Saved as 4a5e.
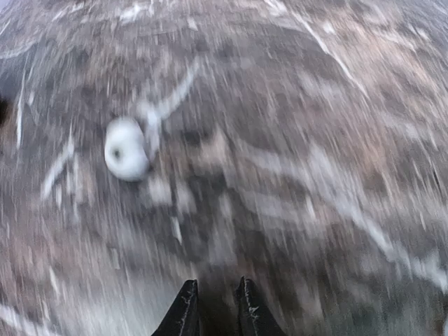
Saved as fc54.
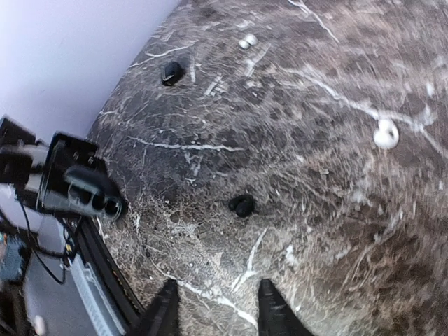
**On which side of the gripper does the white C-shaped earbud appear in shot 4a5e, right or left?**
left

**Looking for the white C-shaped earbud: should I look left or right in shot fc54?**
right

